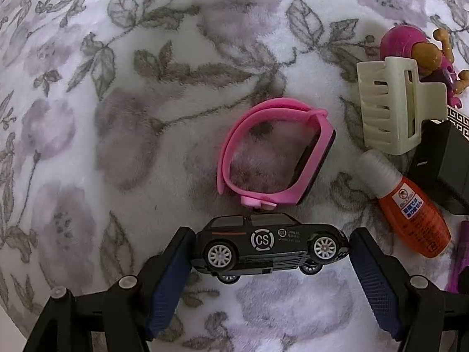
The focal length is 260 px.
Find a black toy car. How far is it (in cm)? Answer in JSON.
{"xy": [235, 245], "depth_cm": 10.2}
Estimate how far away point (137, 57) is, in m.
0.145
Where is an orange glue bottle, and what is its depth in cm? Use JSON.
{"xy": [409, 210], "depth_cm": 12.2}
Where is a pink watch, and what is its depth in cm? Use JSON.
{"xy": [277, 108], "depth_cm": 13.1}
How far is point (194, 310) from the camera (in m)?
0.121
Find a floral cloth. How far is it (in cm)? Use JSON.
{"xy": [92, 97], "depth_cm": 13.8}
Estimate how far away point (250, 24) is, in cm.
15.6
